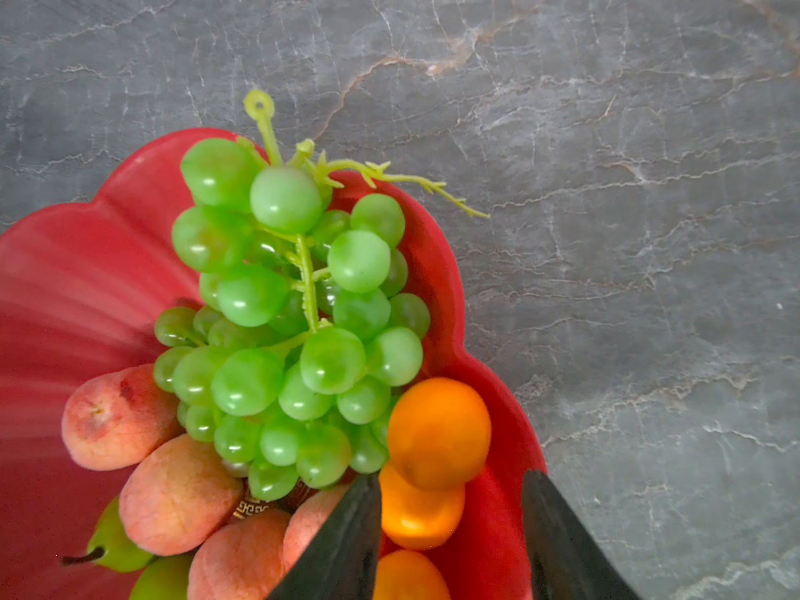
Operator: if the hand moves 18 centimeters straight ahead, does it still fall short of the red fruit bowl at (83, 272)
Answer yes or no.
Robot: No.
Operator: How far across, left or right, is the red fruit bowl at (83, 272) from the jaws (cm)? A rough figure will do.
Robot: Left: 16 centimeters.
Operator: To point my fingers straight at the red fruit bowl at (83, 272), up or down in my image?
Robot: Up.
